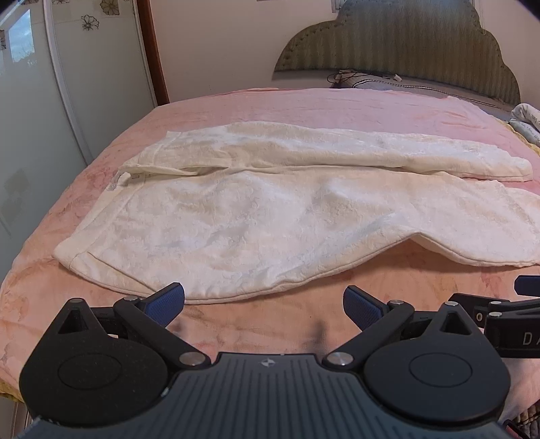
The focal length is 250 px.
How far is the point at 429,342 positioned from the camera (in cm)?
6.0

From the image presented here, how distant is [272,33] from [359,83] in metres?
0.65

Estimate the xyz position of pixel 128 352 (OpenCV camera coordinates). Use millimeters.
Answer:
(-39, 36, 57)

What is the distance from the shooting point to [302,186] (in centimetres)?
33.1

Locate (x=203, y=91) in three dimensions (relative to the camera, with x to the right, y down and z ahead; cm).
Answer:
(-43.2, -91.4, 148.4)

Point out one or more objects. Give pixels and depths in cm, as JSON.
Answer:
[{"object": "pink bedspread", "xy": [303, 108], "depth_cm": 59.4}, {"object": "headboard", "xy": [405, 37], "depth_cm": 108.0}, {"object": "pants", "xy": [270, 209], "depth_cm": 30.5}]

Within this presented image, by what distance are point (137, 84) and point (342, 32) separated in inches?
50.46

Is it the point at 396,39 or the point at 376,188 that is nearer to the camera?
the point at 376,188

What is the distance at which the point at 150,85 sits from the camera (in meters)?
1.35

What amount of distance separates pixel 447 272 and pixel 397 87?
1169 mm

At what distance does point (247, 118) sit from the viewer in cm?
55.6

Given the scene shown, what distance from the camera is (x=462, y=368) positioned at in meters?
0.04

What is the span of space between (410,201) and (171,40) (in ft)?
5.61

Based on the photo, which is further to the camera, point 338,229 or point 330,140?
point 330,140

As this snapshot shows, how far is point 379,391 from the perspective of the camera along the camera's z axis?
0.05 m

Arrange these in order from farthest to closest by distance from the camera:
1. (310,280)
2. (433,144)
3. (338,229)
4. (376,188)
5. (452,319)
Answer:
(433,144)
(376,188)
(338,229)
(310,280)
(452,319)

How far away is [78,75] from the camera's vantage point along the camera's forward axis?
0.69 m

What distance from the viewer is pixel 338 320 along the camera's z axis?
0.21 m
